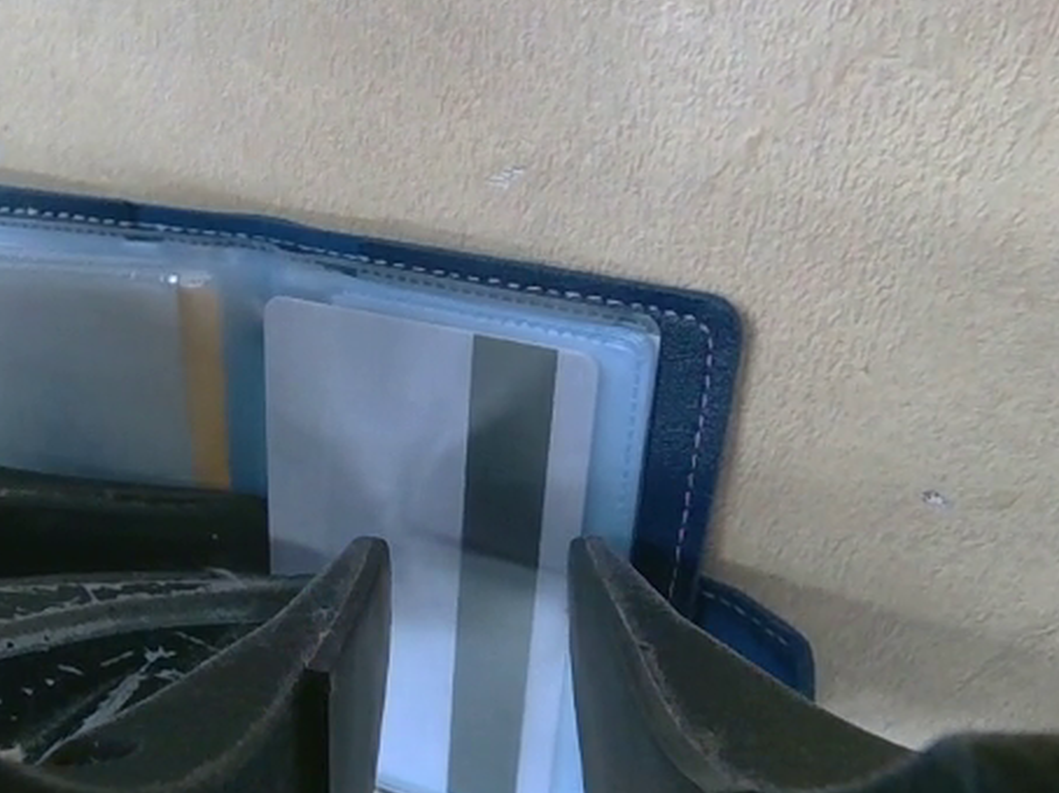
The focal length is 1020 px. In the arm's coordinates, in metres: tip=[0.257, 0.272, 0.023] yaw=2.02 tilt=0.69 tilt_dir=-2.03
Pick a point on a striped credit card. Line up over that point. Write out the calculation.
Striped credit card: at (425, 416)
Going straight down, the gripper lands at: (506, 534)
Error right in the image ≈ -0.012 m
Error up in the image ≈ 0.018 m
Image right, in the arm's axes = (cos(yaw), sin(yaw)) = (cos(2.02), sin(2.02)) = (-0.434, 0.901)
Image up, in the arm's axes = (-sin(yaw), cos(yaw)) = (-0.901, -0.434)
Move = error right * image right + error up * image up = -0.012 * (-0.434, 0.901) + 0.018 * (-0.901, -0.434) = (-0.011, -0.019) m
Target = tip + move = (0.257, 0.272) + (-0.011, -0.019) = (0.246, 0.253) m
Length of the move = sqrt((-0.011)^2 + (-0.019)^2) = 0.022 m
Already lined up (within 0.02 m)? 0.022 >= 0.02, so no
